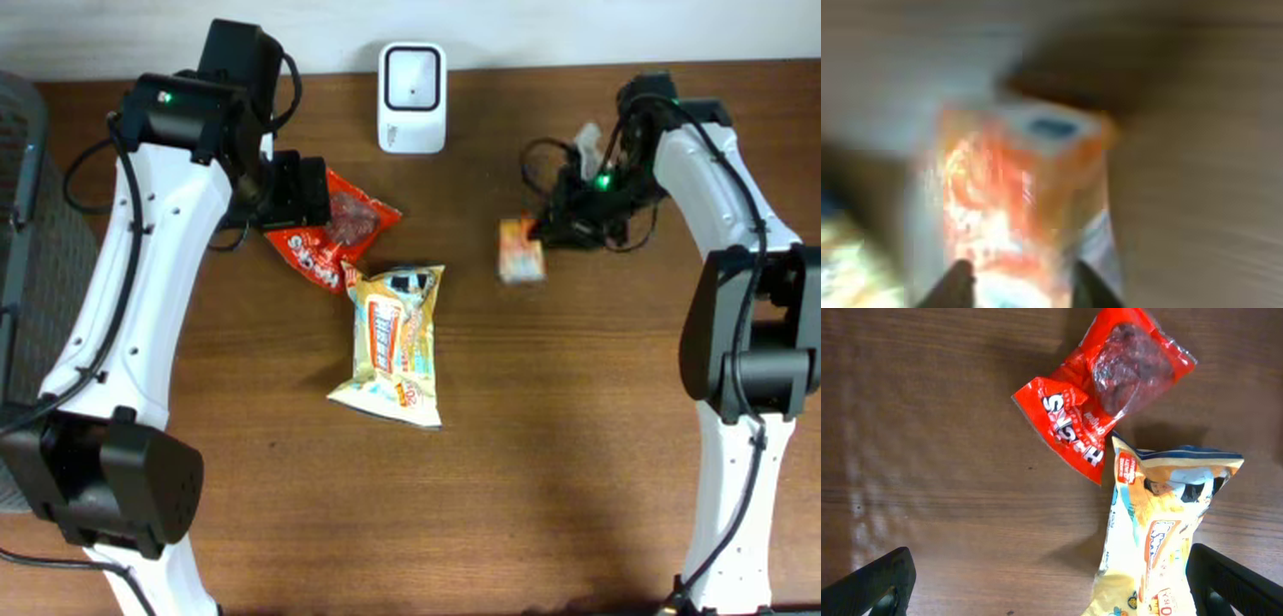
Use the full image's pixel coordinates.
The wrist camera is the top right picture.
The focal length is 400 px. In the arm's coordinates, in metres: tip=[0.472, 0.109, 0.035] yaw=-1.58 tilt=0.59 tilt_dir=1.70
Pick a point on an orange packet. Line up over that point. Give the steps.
Orange packet: at (1016, 184)
Where the gripper would land: (1031, 264)
Gap right in the picture ≈ -0.007 m
Gap up in the picture ≈ 0.019 m
Picture right, in the arm's axes = (cos(yaw), sin(yaw)) = (cos(-1.58), sin(-1.58)) = (-0.009, -1.000)
Picture up, in the arm's axes = (-sin(yaw), cos(yaw)) = (1.000, -0.009)
Move = gap right × picture right + gap up × picture up = -0.007 × (-0.009, -1.000) + 0.019 × (1.000, -0.009) = (0.019, 0.007) m
New position = tip + move = (0.472, 0.109) + (0.019, 0.007) = (0.491, 0.116) m
Distance to move = √(0.019² + 0.007²) = 0.02025 m
Lined up to begin with (within 0.02 m)? 0.02025 ≥ 0.02, so no
